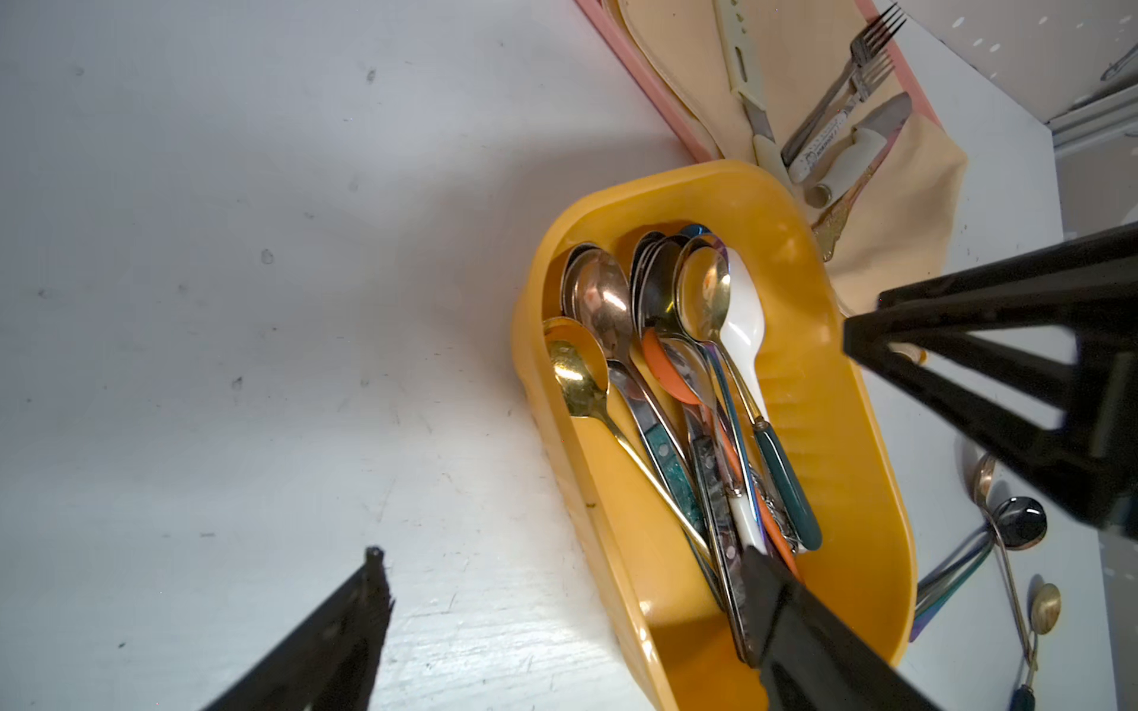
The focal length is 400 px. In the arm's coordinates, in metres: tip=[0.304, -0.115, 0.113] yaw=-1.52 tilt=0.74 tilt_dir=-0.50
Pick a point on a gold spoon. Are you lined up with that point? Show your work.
Gold spoon: at (571, 344)
Where the gripper would land if lowered vertically: (471, 494)
Offset right in the picture ≈ 0.034 m
Offset up in the picture ≈ 0.064 m
Picture right, in the arm's axes = (cos(yaw), sin(yaw)) = (cos(-1.52), sin(-1.52)) = (0.051, -0.999)
Picture up, in the arm's axes = (-sin(yaw), cos(yaw)) = (0.999, 0.051)
Move = offset right * picture right + offset up * picture up = 0.034 * (0.051, -0.999) + 0.064 * (0.999, 0.051) = (0.066, -0.031) m
New position = tip + move = (0.304, -0.115) + (0.066, -0.031) = (0.370, -0.146) m
Distance to move = sqrt(0.066^2 + (-0.031)^2) = 0.073 m
Lined up (within 0.02 m)? 0.073 >= 0.02, so no
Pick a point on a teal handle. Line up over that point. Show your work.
Teal handle: at (804, 522)
Where the gripper would land if lowered vertically: (471, 494)
Offset right in the picture ≈ 0.194 m
Offset up in the picture ≈ -0.027 m
Picture right, in the arm's axes = (cos(yaw), sin(yaw)) = (cos(-1.52), sin(-1.52)) = (0.051, -0.999)
Picture up, in the arm's axes = (-sin(yaw), cos(yaw)) = (0.999, 0.051)
Move = offset right * picture right + offset up * picture up = 0.194 * (0.051, -0.999) + (-0.027) * (0.999, 0.051) = (-0.017, -0.195) m
New position = tip + move = (0.304, -0.115) + (-0.017, -0.195) = (0.287, -0.310) m
Distance to move = sqrt((-0.017)^2 + (-0.195)^2) = 0.196 m
Lined up before moving (within 0.02 m)? 0.196 >= 0.02, so no
